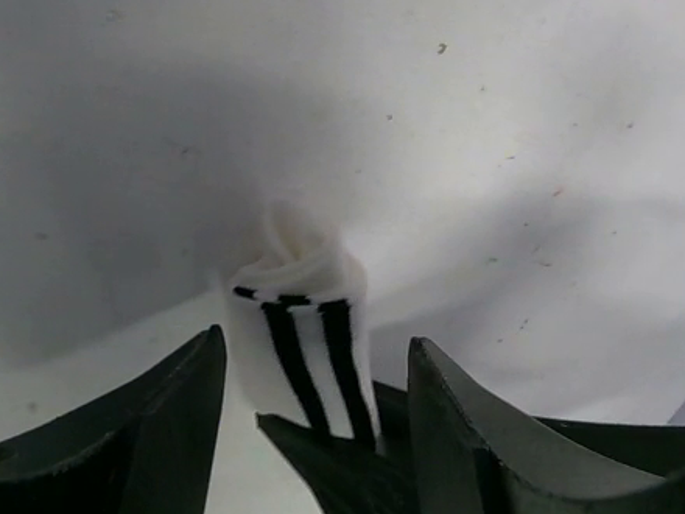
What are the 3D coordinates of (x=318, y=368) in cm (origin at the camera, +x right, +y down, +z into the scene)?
(-0.7, 3.0, 16.5)

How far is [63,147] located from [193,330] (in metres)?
0.067

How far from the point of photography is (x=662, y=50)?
0.762 ft

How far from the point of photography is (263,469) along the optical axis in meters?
0.235

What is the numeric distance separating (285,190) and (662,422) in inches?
25.67

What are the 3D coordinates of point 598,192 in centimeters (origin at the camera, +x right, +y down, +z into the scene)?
(11.2, -2.8, 26.7)

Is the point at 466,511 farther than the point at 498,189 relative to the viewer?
No

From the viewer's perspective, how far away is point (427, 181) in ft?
0.639

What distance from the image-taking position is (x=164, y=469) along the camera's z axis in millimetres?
98

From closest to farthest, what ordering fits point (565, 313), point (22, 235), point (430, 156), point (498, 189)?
point (22, 235) < point (430, 156) < point (498, 189) < point (565, 313)

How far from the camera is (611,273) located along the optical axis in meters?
0.329

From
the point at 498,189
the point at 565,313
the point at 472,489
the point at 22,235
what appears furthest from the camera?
the point at 565,313

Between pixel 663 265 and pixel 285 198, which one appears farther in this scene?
pixel 663 265

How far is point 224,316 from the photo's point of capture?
17.6 cm

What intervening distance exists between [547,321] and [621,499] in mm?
287

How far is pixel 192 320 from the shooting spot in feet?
0.554

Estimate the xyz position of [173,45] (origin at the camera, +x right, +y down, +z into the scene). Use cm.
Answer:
(-3.4, -4.3, 12.4)

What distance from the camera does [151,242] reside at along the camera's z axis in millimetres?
147

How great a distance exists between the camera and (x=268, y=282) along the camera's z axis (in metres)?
0.161

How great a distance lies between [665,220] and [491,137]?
18.3 centimetres

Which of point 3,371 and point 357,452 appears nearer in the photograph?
point 3,371

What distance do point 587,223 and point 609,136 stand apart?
0.047 metres

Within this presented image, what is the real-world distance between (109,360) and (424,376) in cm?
8.8
